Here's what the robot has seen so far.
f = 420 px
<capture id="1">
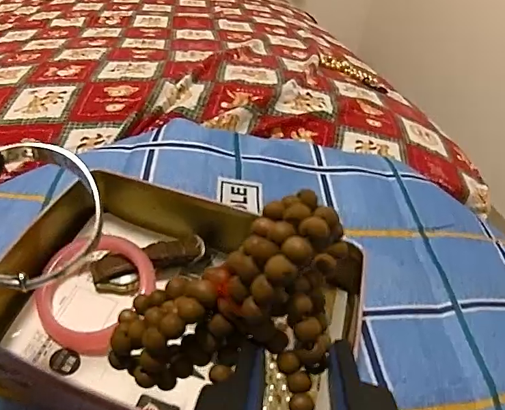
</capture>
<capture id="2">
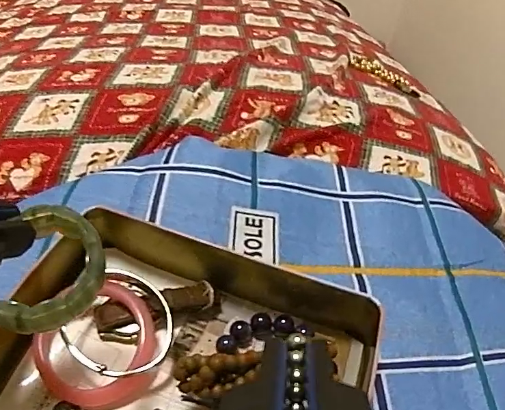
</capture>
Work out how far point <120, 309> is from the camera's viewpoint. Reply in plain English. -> Point <120, 309> lies at roughly 212 mm from the camera.
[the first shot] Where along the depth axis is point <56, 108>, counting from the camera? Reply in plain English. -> From where the picture was taken, point <56, 108> is about 386 mm away.
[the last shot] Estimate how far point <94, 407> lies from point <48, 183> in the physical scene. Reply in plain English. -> Going straight from point <48, 183> to point <94, 407> covers 209 mm.
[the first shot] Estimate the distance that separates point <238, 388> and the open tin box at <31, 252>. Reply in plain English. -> Measured point to point, point <238, 388> and the open tin box at <31, 252> are 165 mm apart.
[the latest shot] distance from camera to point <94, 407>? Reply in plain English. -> The distance between the lens and point <94, 407> is 175 mm.
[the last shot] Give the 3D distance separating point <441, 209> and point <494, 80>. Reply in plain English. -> The 3D distance between point <441, 209> and point <494, 80> comes to 1038 mm.
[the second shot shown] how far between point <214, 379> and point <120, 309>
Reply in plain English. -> Between point <214, 379> and point <120, 309>, the distance is 74 mm.
